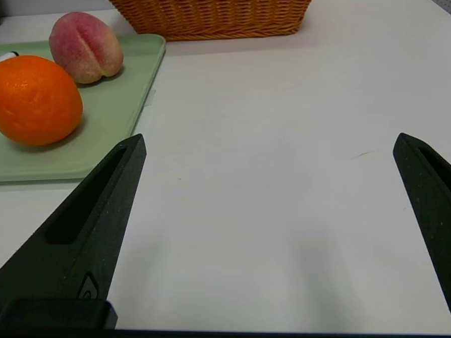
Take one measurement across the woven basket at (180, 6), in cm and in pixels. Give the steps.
Actual size ≈ 23.9 cm
Opposite edges: (115, 7), (306, 7)
Size in the image = 306 − 115 = 191 px
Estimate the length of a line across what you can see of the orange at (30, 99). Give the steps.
Actual size ≈ 7.4 cm
Opposite edges: (14, 57), (48, 144)
Size in the image = √((48 − 14)² + (144 − 57)²) = 93 px
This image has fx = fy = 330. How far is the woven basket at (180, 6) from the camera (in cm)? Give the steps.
Depth = focal length × actual size / size in the image = 330 × 23.9 / 191 = 41.3 cm
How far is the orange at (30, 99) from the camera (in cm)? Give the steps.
Depth = focal length × actual size / size in the image = 330 × 7.4 / 93 = 26.3 cm
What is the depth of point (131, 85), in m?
0.369
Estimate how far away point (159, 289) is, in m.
0.187
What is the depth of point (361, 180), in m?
0.240
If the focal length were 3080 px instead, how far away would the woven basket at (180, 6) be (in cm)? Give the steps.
Depth = focal length × actual size / size in the image = 3080 × 23.9 / 191 = 385.4 cm
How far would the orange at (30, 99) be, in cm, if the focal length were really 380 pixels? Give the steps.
Depth = focal length × actual size / size in the image = 380 × 7.4 / 93 = 30.2 cm
